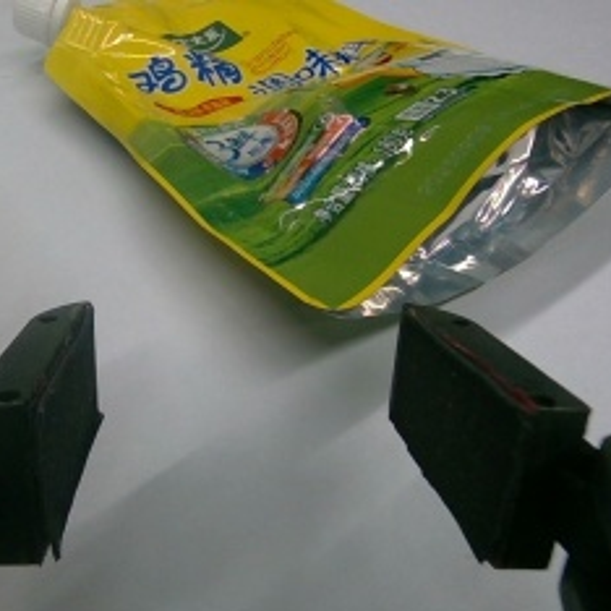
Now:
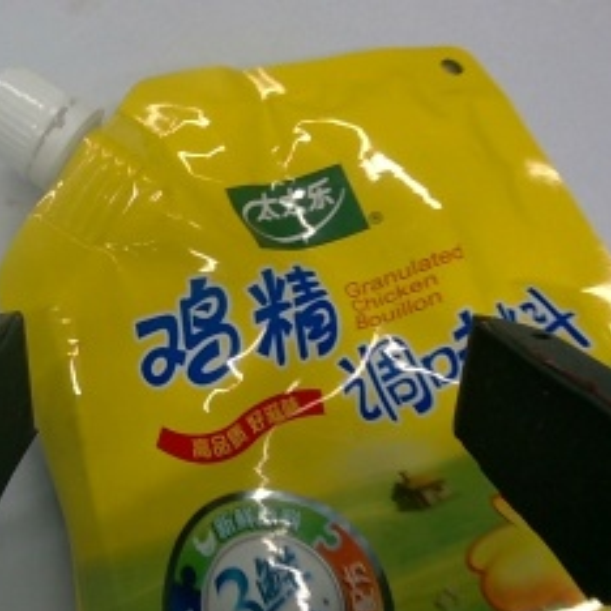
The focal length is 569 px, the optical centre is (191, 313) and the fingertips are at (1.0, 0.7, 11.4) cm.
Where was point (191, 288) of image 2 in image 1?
[151, 60]
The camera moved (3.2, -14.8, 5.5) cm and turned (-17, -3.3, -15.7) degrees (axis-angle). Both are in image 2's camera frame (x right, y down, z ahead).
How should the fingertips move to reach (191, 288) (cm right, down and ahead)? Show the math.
Match in image 1: (151, 60)
Lens distortion: small
With the camera's turn undone = (151, 60) rotated by (17, 3.3, 15.7) degrees = (290, -176)
Disparity in y = -176 - 288 = -464 px
Pixels from centre = -176 - 313 = -489 px
Depth = (focal length · move down - pixels from centre · move ahead) / disparity = (569 · (-14.8) - (-489) · 5.5) / (-464) = (-8421.2 - (-2689.5)) / (-464) = -5731.7 / (-464) = 12.4 cm
Right of the camera = (x - centre x) · depth / focal length = (191 - 191) · 12.4 / 569 = 0.0 cm
Down from the camera = (y - centre y) · depth / focal length = (288 - 313) · 12.4 / 569 = -0.5 cm
From the fingertips = (right, down, depth) - fingertips = (0.0, -0.5, 12.4) - (1.0, 0.7, 11.4) = (-1.0, -1.2, 1.0) cm
Between the fingers? maybe
